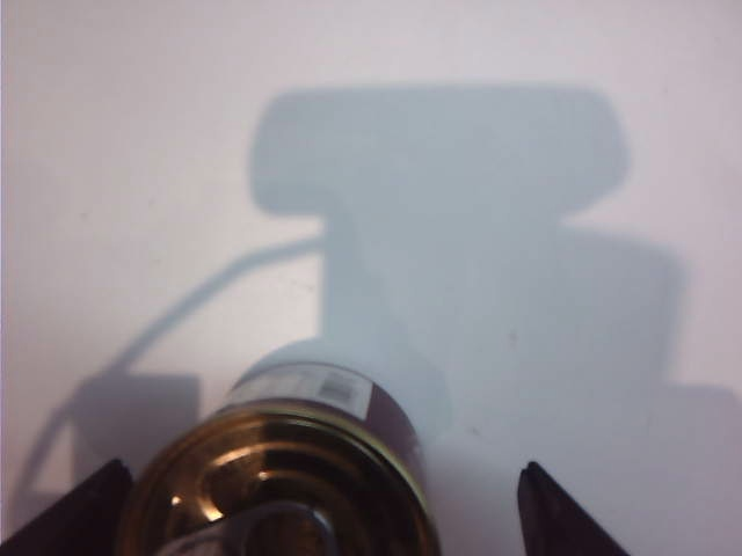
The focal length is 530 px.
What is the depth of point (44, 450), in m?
0.13
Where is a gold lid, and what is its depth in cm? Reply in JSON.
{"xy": [341, 495], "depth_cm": 9.3}
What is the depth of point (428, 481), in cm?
12.9
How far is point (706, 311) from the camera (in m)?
0.12
